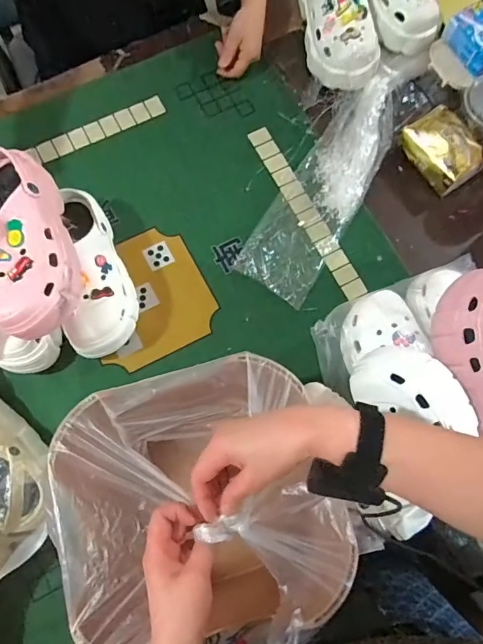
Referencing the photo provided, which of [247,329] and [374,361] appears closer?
[374,361]

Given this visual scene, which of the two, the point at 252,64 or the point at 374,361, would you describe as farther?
the point at 252,64

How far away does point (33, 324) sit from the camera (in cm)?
53.0

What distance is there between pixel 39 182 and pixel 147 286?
0.228 m

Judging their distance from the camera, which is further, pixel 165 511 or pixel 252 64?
pixel 252 64

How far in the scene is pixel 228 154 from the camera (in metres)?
0.836

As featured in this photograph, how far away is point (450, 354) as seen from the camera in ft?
1.756

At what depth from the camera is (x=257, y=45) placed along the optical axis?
0.845m

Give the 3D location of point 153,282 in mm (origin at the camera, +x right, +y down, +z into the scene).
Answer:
(-153, -67, 744)

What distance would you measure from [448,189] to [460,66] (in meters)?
0.223

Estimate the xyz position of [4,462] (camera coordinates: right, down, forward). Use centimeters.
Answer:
(-32.9, 19.5, 56.8)

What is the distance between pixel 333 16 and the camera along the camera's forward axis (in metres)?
0.815

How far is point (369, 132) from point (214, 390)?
23.04 inches

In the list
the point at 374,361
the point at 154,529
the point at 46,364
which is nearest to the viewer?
the point at 154,529

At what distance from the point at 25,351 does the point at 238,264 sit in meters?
0.373

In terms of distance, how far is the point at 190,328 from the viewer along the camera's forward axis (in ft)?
2.392

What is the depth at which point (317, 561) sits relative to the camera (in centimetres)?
41.5

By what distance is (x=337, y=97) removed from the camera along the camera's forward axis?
85.0 cm

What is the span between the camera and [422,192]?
82.3 cm

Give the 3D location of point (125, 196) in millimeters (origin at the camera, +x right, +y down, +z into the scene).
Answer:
(-211, -225, 786)

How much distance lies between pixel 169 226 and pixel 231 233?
113mm

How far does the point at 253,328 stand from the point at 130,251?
255mm

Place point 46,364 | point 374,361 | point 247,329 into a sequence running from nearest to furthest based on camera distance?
point 374,361
point 46,364
point 247,329
